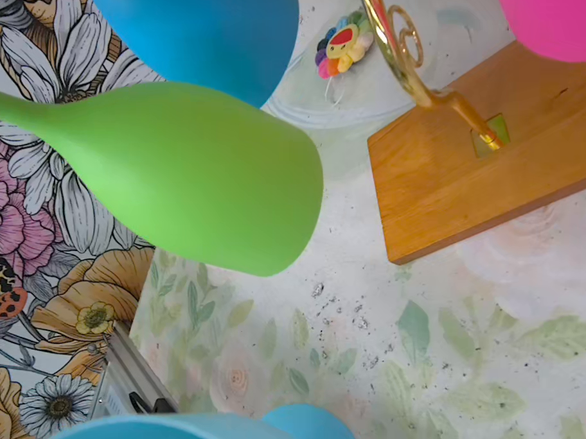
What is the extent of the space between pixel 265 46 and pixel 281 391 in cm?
33.4

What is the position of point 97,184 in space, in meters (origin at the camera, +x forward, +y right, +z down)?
(0.189, -0.080, -0.011)

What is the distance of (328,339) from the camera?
0.429 meters

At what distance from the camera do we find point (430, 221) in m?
0.357

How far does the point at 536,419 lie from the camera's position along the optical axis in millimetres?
277

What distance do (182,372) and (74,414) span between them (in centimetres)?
33.0

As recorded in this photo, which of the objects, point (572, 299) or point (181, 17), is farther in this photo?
point (572, 299)

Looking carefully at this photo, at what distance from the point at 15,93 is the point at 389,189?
1.704 ft

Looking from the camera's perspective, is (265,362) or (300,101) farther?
(300,101)

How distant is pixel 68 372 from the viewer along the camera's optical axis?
0.754 metres

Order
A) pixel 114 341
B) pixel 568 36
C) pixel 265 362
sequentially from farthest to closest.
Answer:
pixel 114 341 > pixel 265 362 > pixel 568 36

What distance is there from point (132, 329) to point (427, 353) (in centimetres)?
55.5

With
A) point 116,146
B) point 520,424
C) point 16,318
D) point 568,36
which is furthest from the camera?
point 16,318

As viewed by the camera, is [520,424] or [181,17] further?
[520,424]

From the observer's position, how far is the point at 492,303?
322mm

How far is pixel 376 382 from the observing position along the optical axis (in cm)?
37.7

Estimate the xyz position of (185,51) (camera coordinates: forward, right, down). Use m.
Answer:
(0.246, -0.054, -0.077)

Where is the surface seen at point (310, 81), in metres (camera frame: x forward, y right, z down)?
(0.545, 0.023, -0.144)

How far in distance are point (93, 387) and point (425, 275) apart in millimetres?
689

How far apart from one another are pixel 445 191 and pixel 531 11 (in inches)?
8.35

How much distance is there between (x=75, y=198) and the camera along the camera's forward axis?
2.297 ft

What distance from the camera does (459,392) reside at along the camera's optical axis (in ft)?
1.053

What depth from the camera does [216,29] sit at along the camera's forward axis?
245 millimetres
